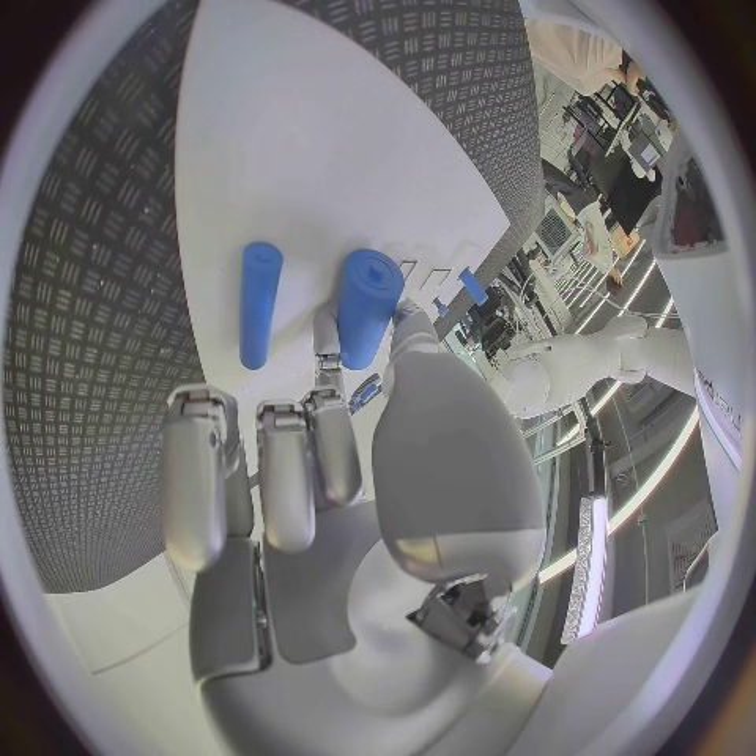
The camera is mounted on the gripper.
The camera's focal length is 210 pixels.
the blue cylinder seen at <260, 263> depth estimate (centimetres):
6
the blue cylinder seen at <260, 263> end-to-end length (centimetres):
5
